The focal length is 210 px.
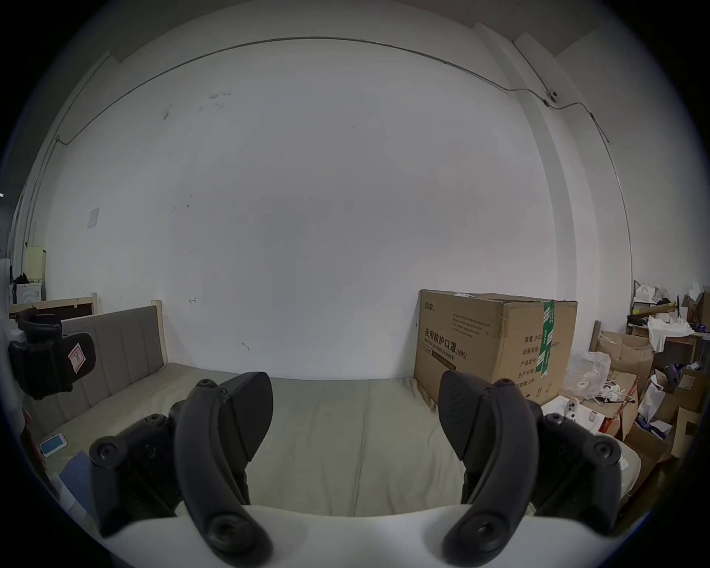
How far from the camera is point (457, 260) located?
109.9cm

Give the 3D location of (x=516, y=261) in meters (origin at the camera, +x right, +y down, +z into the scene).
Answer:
(1.085, -0.153, 1.134)

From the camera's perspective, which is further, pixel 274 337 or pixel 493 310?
pixel 274 337

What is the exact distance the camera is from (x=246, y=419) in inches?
2.82

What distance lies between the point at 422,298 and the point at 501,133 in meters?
1.485

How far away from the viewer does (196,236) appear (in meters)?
0.932

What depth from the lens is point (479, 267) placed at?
3.653 feet

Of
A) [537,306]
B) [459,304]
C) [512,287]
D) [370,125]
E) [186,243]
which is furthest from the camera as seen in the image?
[512,287]

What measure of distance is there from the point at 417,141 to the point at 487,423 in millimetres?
1395

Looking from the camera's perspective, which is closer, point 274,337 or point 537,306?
point 537,306

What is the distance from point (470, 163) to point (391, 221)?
0.716 meters

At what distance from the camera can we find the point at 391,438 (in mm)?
582

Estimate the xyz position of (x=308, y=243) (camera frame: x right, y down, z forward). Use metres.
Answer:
(-0.232, -0.201, 1.011)

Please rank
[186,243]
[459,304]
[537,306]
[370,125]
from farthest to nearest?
[370,125] → [186,243] → [459,304] → [537,306]

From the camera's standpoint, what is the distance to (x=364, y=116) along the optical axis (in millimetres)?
1015

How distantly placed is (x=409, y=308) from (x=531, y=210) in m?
1.232

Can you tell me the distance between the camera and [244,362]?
98.4 centimetres

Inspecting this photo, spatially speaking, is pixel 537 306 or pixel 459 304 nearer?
pixel 537 306

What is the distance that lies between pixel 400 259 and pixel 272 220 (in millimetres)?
690

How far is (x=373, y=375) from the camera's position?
1067mm

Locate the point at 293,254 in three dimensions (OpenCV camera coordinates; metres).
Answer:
(-0.305, -0.149, 1.004)

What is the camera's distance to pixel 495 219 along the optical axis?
1.109 metres

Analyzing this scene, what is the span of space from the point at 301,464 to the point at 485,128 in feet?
6.973
